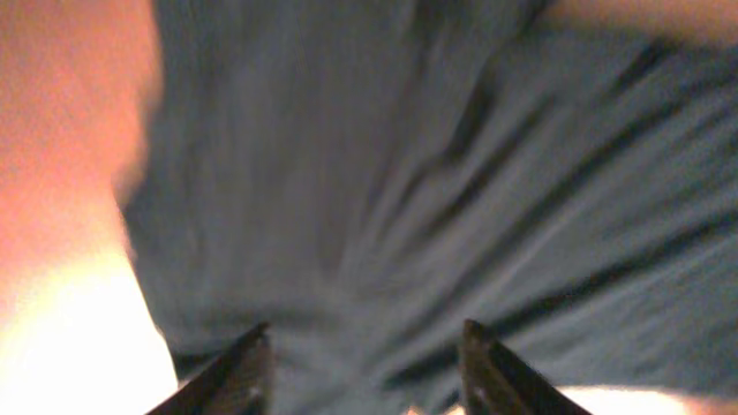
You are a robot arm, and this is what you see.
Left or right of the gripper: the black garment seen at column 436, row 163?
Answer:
Right, no doubt.
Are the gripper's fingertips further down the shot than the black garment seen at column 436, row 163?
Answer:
Yes.
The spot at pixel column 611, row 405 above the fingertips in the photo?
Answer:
No.
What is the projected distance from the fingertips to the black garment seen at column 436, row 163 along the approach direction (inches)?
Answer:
The black garment seen at column 436, row 163: 6.6 in.
